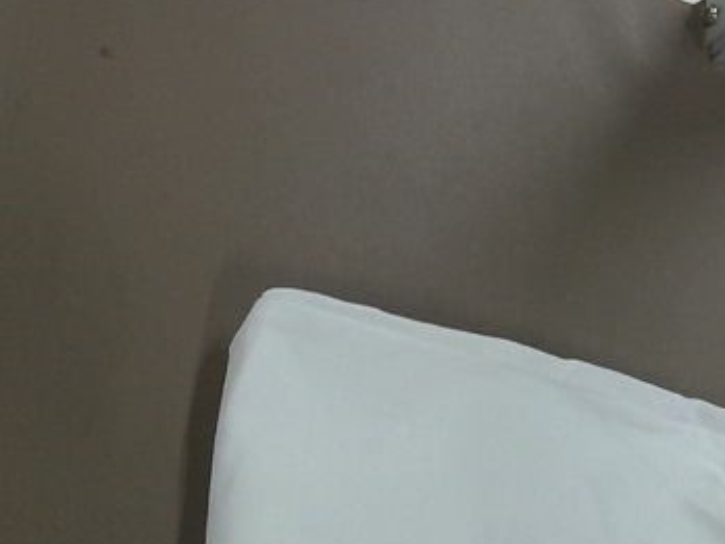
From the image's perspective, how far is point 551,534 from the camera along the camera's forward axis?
320 mm

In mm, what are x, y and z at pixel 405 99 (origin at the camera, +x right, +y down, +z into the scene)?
(16, -65, 363)

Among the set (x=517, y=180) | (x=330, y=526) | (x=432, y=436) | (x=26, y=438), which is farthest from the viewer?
(x=517, y=180)

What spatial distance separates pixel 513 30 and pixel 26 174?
0.205 meters

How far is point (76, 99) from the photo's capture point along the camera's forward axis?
1.025 feet

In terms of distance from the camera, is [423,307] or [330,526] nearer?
[330,526]

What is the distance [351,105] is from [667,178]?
0.138m

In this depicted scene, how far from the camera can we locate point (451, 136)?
0.364 m

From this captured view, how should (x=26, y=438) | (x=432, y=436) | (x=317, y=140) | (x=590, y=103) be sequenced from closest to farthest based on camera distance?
(x=26, y=438), (x=432, y=436), (x=317, y=140), (x=590, y=103)

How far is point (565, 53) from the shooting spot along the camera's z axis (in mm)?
402

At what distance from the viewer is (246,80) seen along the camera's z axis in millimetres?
340

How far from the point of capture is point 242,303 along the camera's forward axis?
30.9cm

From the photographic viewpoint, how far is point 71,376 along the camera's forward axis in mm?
281

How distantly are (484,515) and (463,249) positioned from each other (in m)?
0.093

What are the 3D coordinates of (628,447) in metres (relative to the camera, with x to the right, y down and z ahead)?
(0.093, 0.061, 0.344)

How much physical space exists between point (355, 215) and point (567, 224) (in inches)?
3.44

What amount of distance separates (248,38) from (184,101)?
0.038 metres

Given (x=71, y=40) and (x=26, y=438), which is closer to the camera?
(x=26, y=438)

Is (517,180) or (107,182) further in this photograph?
(517,180)

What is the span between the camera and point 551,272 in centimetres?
35.9

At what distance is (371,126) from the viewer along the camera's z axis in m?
0.353

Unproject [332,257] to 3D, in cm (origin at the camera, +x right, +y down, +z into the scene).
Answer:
(-1.0, -0.5, 32.8)

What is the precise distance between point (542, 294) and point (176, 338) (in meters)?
0.136
